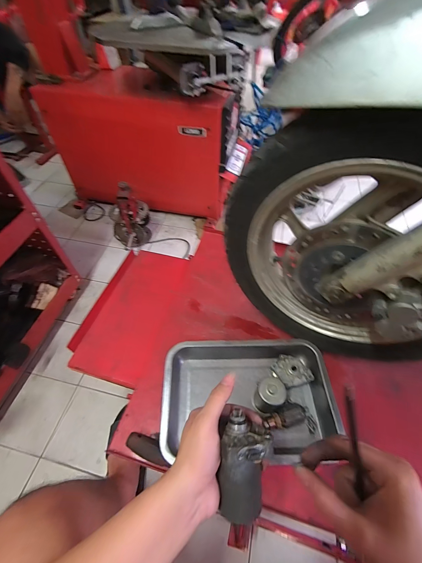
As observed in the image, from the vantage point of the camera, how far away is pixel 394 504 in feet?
0.688

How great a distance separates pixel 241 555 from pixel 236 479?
0.558 meters

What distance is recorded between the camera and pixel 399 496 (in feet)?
0.692

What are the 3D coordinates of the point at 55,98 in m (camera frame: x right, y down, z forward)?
(-0.651, -0.763, 1.085)

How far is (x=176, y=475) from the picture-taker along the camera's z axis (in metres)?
0.254

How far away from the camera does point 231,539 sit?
541 mm

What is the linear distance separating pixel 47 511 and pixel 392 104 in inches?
21.27

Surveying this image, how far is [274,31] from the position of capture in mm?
783

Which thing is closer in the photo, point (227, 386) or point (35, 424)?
point (227, 386)

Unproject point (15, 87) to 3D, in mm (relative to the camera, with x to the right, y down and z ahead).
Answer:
(-1011, -1000, 1341)

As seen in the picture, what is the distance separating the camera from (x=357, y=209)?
0.396m

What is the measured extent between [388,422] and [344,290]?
1.111ft

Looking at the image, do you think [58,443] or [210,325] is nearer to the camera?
[210,325]

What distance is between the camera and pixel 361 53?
0.786 ft

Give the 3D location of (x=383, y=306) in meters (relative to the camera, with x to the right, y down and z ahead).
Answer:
(0.231, 0.033, 0.347)

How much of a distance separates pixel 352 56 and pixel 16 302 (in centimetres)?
105.1

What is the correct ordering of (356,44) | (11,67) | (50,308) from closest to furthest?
(356,44) < (50,308) < (11,67)

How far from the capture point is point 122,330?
1.970 ft

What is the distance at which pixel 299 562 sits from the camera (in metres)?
0.600

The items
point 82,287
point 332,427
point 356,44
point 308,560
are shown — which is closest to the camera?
point 356,44

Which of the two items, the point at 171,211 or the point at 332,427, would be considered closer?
the point at 332,427

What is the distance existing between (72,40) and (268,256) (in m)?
1.218

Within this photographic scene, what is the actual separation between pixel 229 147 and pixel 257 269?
81.6cm
